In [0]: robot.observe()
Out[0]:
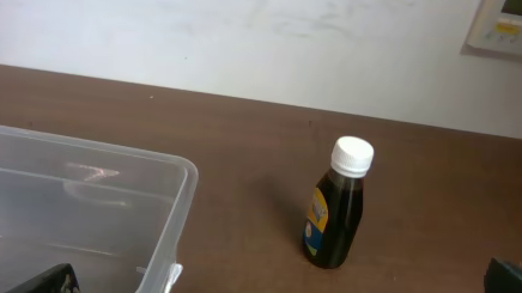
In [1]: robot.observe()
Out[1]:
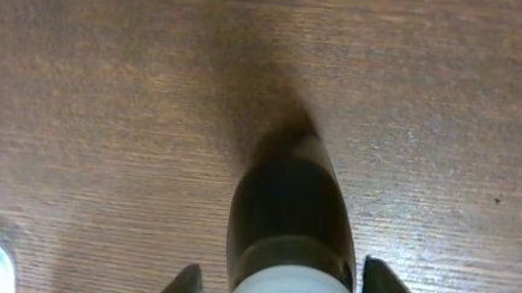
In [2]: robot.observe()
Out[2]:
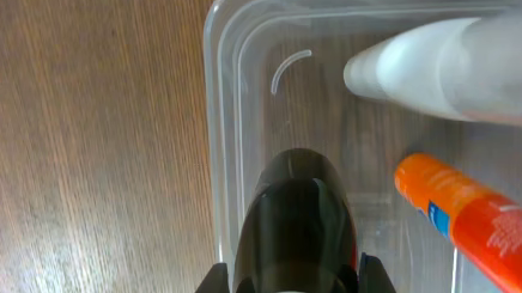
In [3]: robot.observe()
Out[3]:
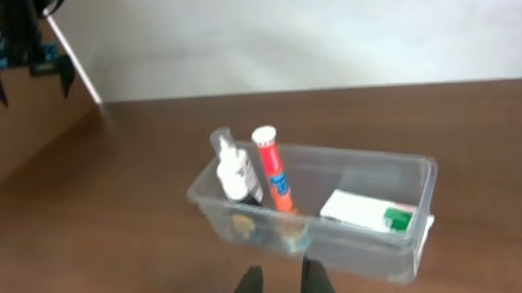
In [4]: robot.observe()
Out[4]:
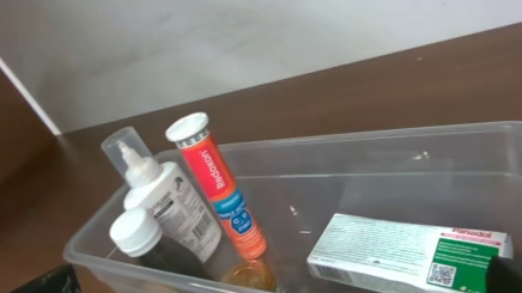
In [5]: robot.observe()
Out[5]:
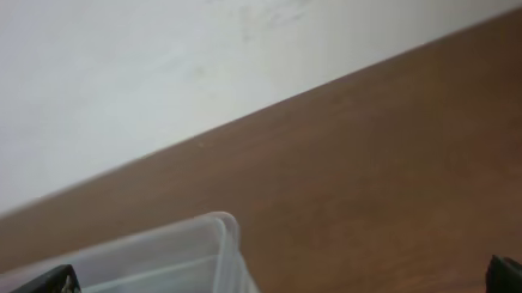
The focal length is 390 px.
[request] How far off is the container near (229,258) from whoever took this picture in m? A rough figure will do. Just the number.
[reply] 0.22
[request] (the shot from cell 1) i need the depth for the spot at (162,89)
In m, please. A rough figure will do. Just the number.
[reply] 0.17
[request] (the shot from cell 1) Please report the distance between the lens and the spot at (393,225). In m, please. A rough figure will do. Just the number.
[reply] 0.17
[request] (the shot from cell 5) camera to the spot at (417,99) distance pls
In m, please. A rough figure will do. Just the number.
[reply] 0.48
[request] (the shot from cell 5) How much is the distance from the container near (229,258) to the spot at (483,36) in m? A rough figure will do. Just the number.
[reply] 0.52
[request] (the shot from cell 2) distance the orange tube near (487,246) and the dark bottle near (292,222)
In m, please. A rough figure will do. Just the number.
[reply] 0.08
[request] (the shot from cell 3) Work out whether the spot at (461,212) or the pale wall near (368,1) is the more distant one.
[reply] pale wall near (368,1)
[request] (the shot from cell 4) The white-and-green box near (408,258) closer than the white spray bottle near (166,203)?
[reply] Yes.
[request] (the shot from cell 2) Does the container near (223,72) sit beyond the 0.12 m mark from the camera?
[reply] Yes.
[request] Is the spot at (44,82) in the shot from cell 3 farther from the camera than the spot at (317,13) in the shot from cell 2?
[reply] Yes.
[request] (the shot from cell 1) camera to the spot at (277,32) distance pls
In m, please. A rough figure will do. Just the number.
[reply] 0.16
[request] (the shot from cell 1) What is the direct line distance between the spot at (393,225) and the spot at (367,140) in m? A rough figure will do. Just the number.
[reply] 0.04
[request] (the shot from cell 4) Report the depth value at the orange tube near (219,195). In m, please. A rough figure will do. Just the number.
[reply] 0.32
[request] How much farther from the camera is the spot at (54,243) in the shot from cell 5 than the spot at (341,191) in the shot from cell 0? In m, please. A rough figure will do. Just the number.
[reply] 0.23
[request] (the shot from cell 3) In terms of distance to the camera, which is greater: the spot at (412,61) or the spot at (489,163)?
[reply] spot at (412,61)
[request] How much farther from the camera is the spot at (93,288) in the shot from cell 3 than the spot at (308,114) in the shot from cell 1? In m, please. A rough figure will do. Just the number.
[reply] 0.42
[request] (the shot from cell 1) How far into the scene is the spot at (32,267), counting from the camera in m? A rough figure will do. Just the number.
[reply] 0.19
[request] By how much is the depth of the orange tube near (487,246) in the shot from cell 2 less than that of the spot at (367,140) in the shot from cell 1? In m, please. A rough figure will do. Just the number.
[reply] 0.04
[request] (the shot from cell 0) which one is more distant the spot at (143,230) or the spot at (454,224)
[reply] spot at (454,224)
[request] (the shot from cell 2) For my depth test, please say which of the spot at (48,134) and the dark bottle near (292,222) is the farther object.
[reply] spot at (48,134)
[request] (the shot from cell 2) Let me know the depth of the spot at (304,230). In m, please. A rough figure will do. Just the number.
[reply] 0.09
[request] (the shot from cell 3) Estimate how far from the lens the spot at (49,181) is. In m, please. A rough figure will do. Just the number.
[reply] 0.92
